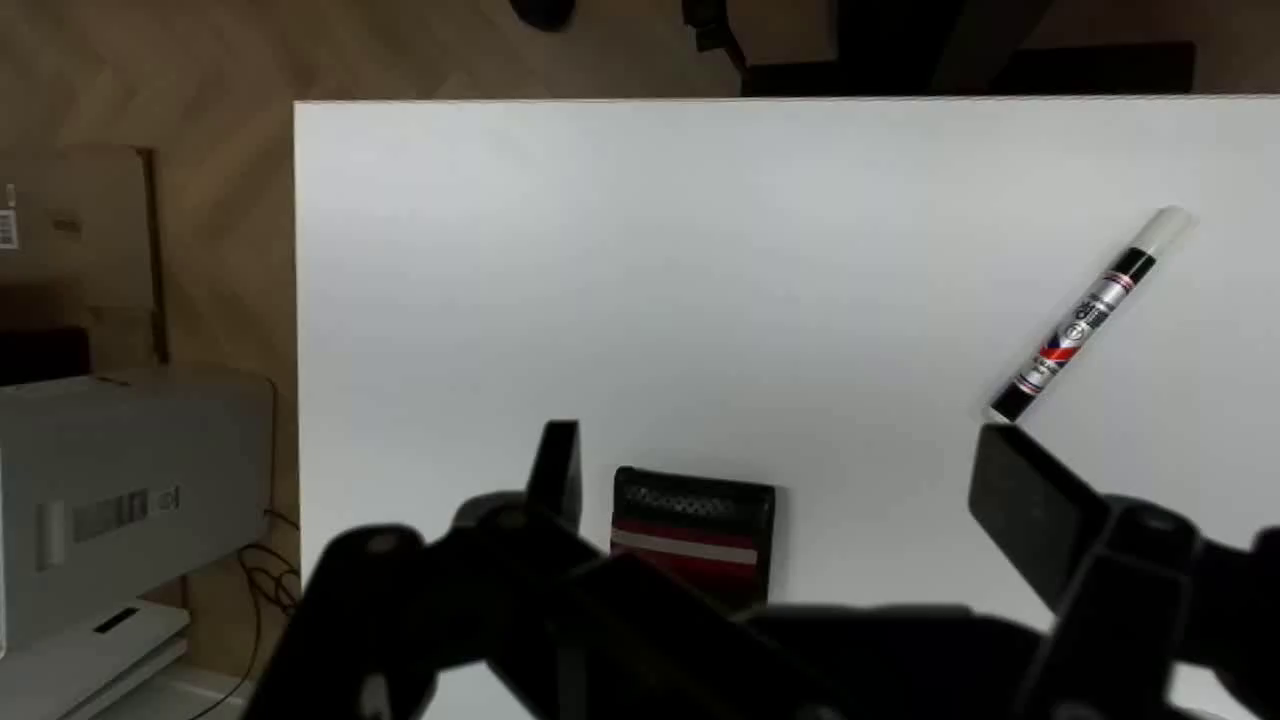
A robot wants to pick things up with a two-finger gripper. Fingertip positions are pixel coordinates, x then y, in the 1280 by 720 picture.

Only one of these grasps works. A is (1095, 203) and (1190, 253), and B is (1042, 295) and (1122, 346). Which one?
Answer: B

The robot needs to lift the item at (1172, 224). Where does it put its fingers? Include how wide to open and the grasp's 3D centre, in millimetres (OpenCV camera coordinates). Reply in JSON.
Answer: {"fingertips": [[1056, 295], [1113, 333]], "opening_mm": 37, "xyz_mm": [252, -28, 421]}

